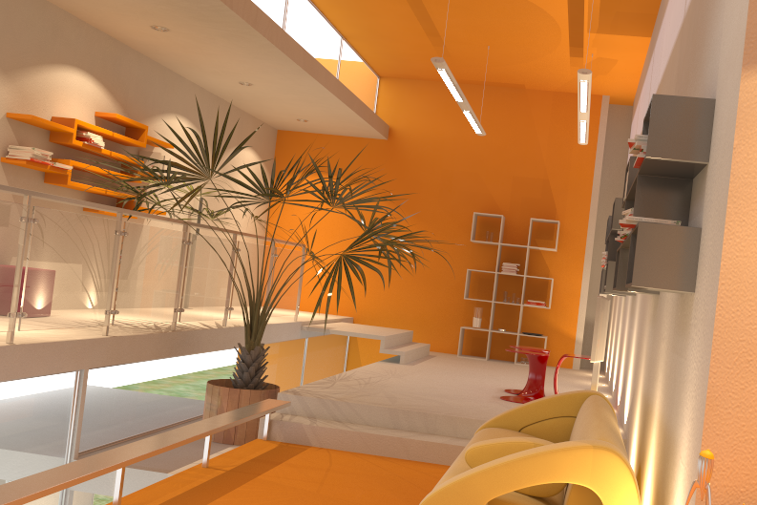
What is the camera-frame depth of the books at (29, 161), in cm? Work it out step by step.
Opposite edges: (5, 157), (53, 163)
Actual size across the view ≈ 39.4 cm
Apparent size = √((53 - 5)² + (163 - 157)²) = 48 px
Focal length ≈ 850 px
Depth = focal length × actual size / apparent size = 850 × 39.4 / 48 = 697.7 cm
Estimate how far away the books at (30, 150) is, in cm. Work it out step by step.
Opposite edges: (8, 150), (52, 152)
Actual size across the view ≈ 36.3 cm
Apparent size = √((52 - 8)² + (152 - 150)²) = 44 px
Depth = focal length × actual size / apparent size = 850 × 36.3 / 44 = 701.2 cm
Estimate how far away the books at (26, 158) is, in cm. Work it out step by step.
Opposite edges: (6, 156), (51, 161)
Actual size across the view ≈ 36.7 cm
Apparent size = √((51 - 6)² + (161 - 156)²) = 45 px
Depth = focal length × actual size / apparent size = 850 × 36.7 / 45 = 693.2 cm
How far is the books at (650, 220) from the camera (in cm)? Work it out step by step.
Opposite edges: (619, 221), (681, 221)
Actual size across the view ≈ 26.8 cm
Apparent size = 681 - 619 = 62 px
Depth = focal length × actual size / apparent size = 850 × 26.8 / 62 = 367.4 cm
